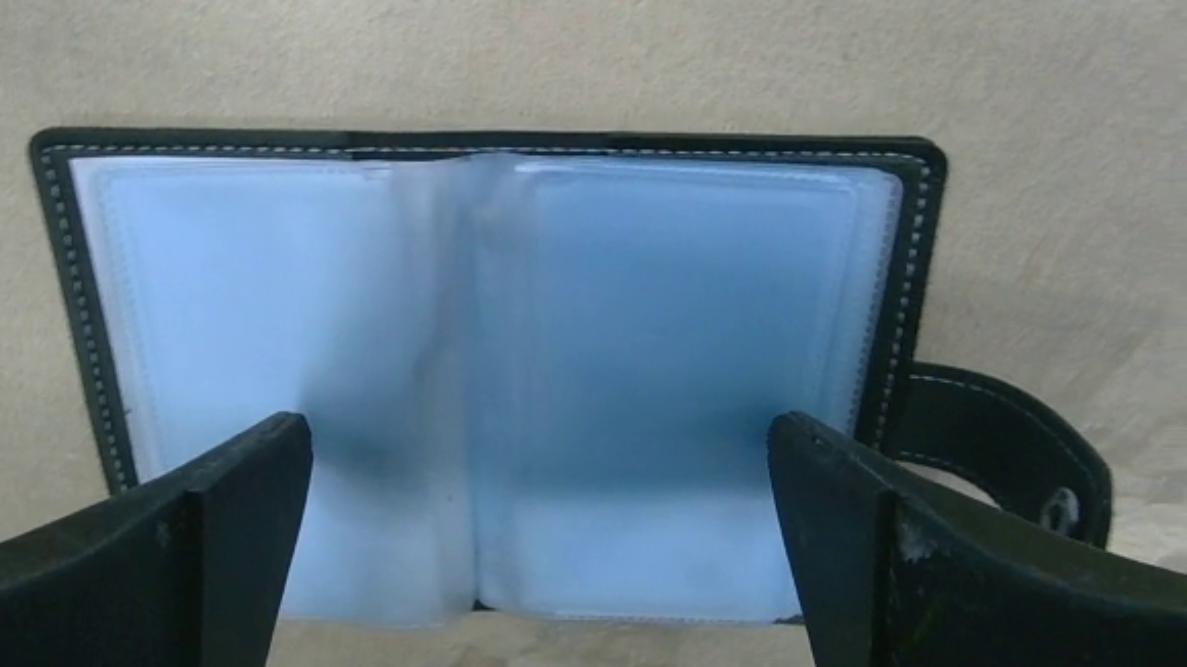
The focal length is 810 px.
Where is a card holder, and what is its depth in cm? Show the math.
Position in the image: (494, 359)
Edge pixels: (82, 374), (1005, 384)
Size in pixels = sqrt((1005 - 82)**2 + (384 - 374)**2) = 923 px
Actual size ~ 18.0 cm
Distance from the camera = focal length * actual size / size in pixels = 810 * 18.0 / 923 = 15.8 cm
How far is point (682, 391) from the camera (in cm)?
15.1
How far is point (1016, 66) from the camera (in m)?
0.131
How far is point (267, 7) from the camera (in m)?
0.134
